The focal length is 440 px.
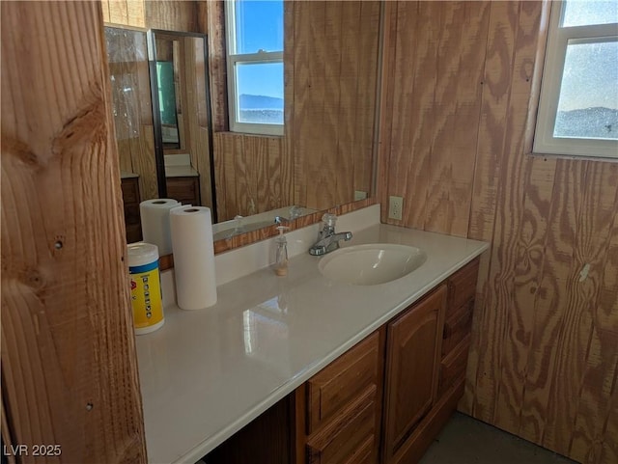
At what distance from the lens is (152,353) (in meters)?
1.01

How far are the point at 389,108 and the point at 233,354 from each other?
1390 millimetres

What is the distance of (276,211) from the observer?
64.6 inches

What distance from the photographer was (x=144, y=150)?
1186mm

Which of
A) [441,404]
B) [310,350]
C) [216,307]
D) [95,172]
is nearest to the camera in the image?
[95,172]

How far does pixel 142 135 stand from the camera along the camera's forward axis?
1.17m

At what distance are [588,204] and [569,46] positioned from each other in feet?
1.86

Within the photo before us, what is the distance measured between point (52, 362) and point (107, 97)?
27 cm

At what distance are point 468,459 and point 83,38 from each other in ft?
6.60

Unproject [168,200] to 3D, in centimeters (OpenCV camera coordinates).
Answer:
(-40, -9, 126)

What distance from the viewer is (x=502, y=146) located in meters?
1.71

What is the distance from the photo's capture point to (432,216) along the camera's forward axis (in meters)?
1.96

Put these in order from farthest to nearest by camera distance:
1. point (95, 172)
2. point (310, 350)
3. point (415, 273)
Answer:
point (415, 273) → point (310, 350) → point (95, 172)

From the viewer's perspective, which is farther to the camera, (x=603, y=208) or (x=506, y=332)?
(x=506, y=332)

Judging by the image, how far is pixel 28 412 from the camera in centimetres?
43

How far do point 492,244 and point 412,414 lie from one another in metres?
0.76

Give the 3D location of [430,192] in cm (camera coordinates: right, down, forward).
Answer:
(53, -17, 194)

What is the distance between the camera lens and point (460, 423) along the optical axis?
6.65 feet

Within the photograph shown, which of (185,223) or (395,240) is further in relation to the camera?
(395,240)

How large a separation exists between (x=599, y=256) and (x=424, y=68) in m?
0.99

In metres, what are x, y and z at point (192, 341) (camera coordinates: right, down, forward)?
(-0.28, 0.26, 1.06)

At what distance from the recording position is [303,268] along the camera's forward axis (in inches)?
61.1

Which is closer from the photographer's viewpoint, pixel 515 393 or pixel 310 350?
pixel 310 350
